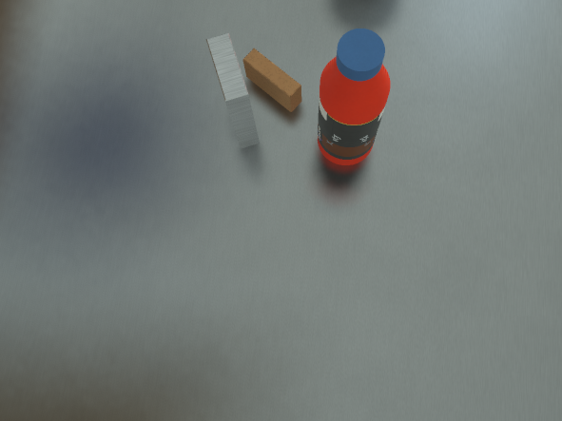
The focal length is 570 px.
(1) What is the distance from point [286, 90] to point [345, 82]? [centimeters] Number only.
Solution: 11.5
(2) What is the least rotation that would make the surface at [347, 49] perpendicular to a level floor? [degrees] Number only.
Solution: 90
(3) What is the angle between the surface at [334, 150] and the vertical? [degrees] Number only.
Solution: 0
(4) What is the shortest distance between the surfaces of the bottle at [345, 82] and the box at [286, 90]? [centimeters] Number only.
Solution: 2.7
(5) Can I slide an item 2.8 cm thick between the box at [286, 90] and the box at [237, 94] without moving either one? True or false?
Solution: False
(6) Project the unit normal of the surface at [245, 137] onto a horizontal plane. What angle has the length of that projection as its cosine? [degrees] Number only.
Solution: 0
